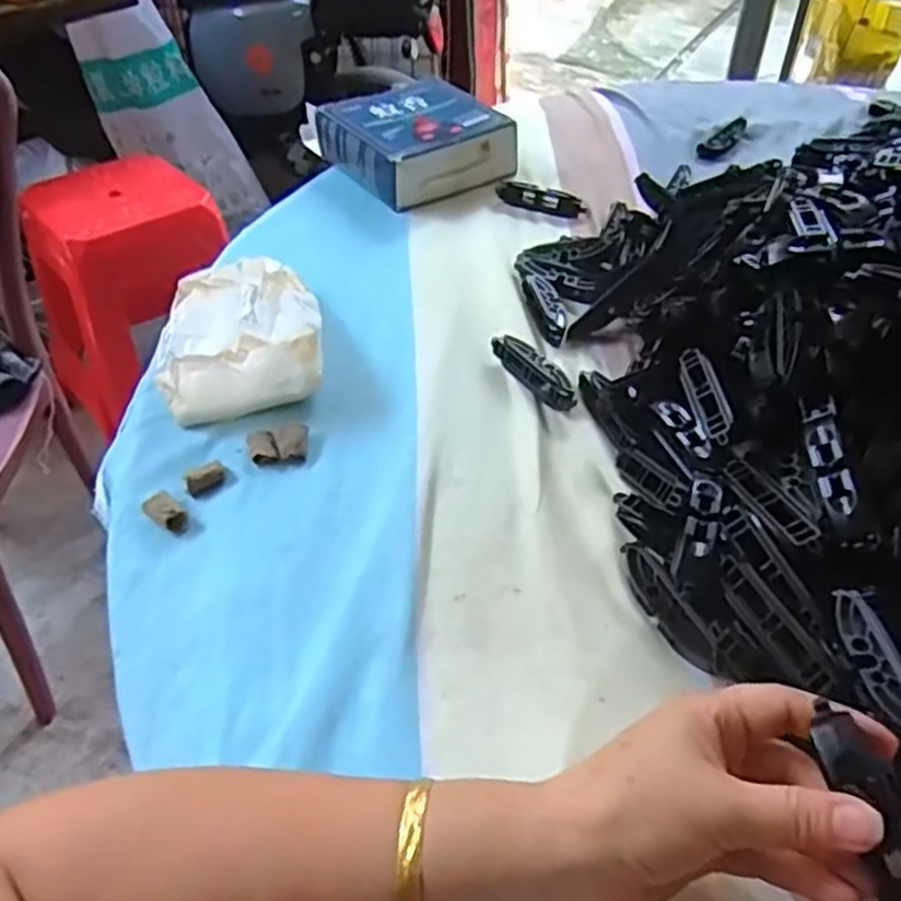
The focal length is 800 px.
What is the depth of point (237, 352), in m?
0.526
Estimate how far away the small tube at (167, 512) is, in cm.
45.3
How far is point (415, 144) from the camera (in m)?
0.732
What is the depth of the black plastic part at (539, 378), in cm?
53.5
